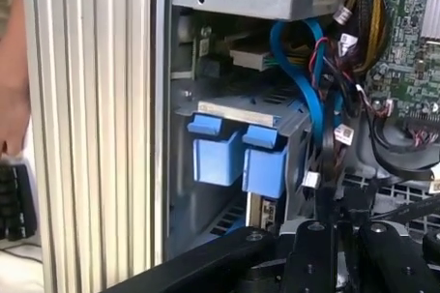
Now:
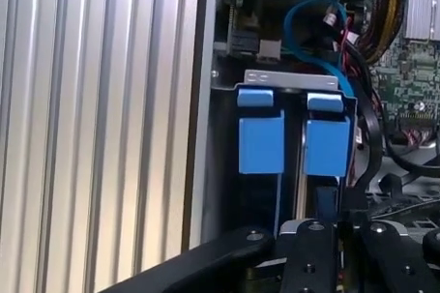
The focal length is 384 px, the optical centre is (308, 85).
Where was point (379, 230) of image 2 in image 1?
on the gripper
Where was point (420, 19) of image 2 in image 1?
[439, 18]
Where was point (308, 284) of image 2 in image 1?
on the gripper
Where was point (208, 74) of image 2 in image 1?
[161, 108]
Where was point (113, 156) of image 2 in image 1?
hidden
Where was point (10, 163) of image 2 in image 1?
[101, 110]
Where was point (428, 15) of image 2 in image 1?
out of view
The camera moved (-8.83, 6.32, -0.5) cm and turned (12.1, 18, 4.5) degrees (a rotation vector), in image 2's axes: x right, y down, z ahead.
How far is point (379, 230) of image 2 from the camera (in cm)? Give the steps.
Same point in image 1: it moves with the camera, so can't triangulate
Depth by eye: about 11.4 cm
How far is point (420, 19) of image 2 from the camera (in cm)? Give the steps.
Same point in image 1: (439, 18)
Lens distortion: small
Without the rotation = (439, 18) rotated by (-12.1, -18, -4.5) degrees = (310, 97)
Parallax in x = 310 - 420 = -110 px
Pixels from centre = 310 - 308 = 2 px
Depth = (focal length * move right - pixels from centre * move ahead) / parallax = (384 * (-8.83) - 2 * (-0.5)) / (-110) = (-3390.72 - (-1)) / (-110) = -3389.72 / (-110) = 30.8 cm
